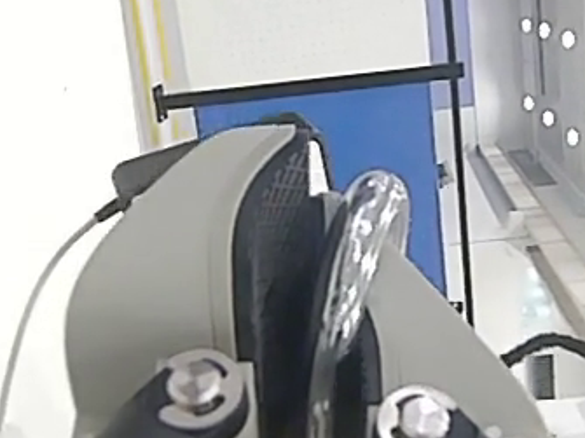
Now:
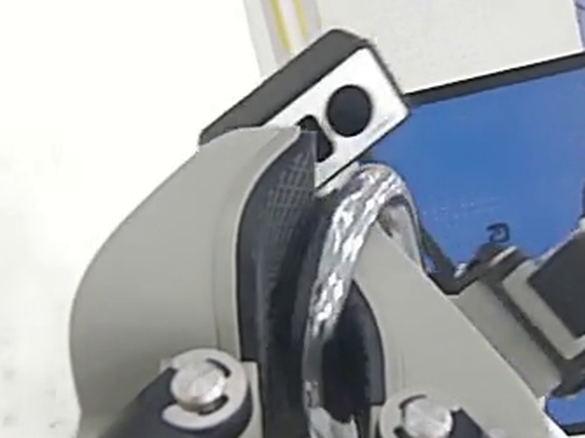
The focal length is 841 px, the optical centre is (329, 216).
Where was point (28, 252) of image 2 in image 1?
out of view
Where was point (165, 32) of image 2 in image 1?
out of view
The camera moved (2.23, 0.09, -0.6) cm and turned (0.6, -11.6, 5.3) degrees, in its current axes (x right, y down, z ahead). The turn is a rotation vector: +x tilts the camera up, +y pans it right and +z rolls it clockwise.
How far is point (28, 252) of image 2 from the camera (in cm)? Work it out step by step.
Same point in image 1: out of view, so can't triangulate
Depth by eye: about 36.5 cm
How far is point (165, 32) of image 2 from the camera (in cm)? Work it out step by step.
Same point in image 1: out of view, so can't triangulate
Depth by eye: about 53.4 cm
